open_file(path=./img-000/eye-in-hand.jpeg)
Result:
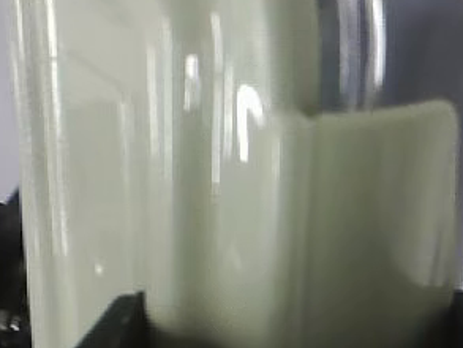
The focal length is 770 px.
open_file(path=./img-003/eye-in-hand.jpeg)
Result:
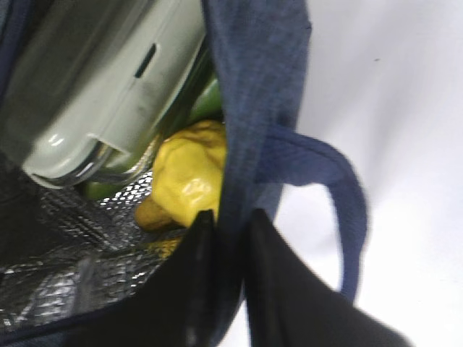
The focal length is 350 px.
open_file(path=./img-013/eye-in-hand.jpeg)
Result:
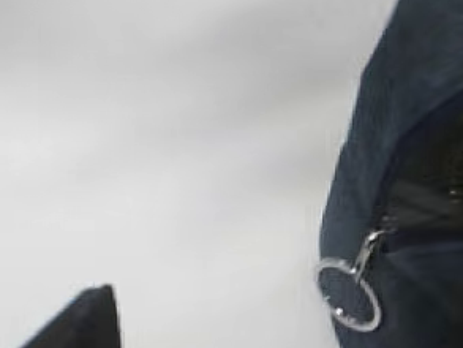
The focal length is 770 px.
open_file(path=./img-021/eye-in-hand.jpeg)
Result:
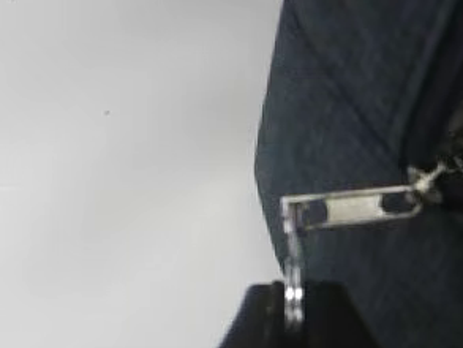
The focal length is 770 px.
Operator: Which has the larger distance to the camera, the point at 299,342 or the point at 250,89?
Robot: The point at 250,89.
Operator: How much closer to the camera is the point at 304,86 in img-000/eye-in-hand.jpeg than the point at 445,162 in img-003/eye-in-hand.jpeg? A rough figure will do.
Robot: 160 mm.
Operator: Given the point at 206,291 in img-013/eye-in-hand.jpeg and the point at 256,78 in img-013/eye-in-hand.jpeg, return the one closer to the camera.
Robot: The point at 206,291 in img-013/eye-in-hand.jpeg.
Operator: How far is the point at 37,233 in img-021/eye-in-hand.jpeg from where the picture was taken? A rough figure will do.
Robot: Approx. 223 mm.
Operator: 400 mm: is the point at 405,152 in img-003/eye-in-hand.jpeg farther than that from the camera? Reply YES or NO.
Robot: NO.
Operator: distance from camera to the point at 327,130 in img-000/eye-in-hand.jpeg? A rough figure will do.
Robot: Approx. 92 mm.
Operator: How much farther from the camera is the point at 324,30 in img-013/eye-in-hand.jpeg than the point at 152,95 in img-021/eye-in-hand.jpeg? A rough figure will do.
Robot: 214 mm.
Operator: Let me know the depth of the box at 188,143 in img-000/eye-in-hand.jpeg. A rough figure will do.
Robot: Approx. 107 mm.
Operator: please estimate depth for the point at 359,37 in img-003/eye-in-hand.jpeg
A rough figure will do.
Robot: Approx. 259 mm.
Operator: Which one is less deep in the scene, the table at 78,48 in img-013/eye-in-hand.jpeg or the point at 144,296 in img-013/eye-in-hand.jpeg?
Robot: The point at 144,296 in img-013/eye-in-hand.jpeg.
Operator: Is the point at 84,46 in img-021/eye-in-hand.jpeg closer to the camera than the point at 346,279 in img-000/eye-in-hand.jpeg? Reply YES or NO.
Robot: NO.
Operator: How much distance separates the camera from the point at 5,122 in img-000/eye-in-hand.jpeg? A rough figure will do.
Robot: Approx. 761 mm.
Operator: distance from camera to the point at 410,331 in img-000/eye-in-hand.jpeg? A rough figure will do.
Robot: Approx. 104 mm.
